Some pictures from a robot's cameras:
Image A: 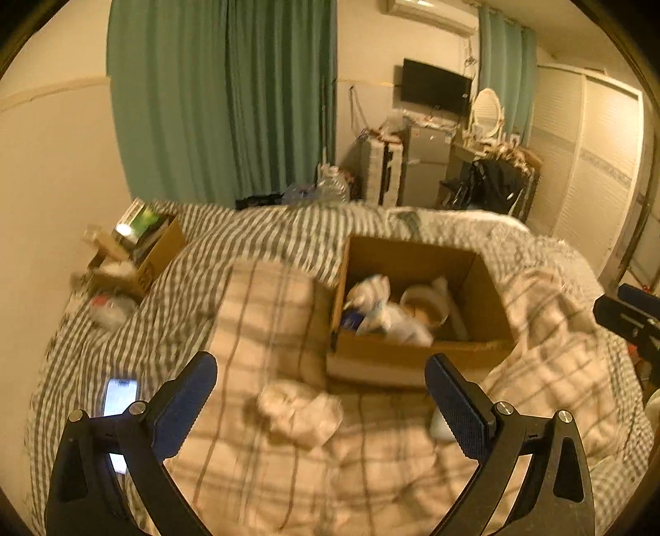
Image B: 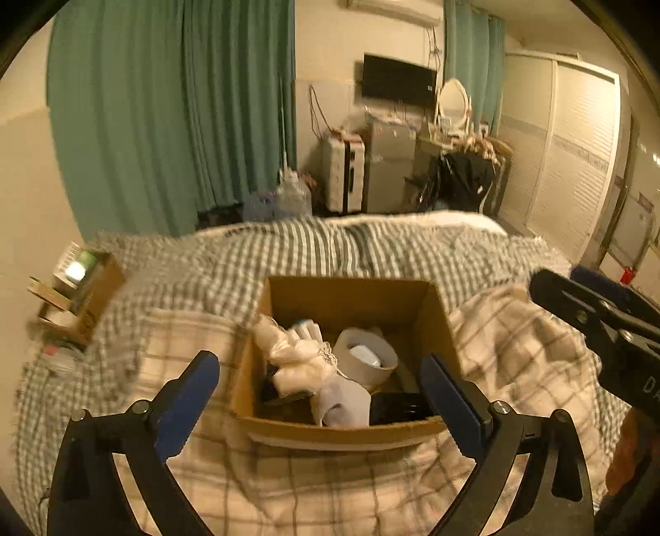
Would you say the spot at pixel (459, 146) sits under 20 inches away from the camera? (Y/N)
N.
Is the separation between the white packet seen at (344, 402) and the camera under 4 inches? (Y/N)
N.
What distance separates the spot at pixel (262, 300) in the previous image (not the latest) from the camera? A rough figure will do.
14 inches.
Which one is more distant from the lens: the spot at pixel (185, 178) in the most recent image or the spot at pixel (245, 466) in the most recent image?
The spot at pixel (185, 178) in the most recent image.
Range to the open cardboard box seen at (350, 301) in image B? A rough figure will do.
13 inches.
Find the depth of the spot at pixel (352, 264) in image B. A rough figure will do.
19 inches.
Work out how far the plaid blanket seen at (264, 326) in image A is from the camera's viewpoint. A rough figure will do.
13 inches.
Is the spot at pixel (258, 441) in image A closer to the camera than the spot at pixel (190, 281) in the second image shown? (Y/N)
Y.
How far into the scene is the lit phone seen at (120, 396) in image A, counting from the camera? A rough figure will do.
11 inches.
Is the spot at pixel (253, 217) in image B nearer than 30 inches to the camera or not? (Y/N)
N.
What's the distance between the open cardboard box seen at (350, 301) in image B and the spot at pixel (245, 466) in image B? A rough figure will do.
10 inches.
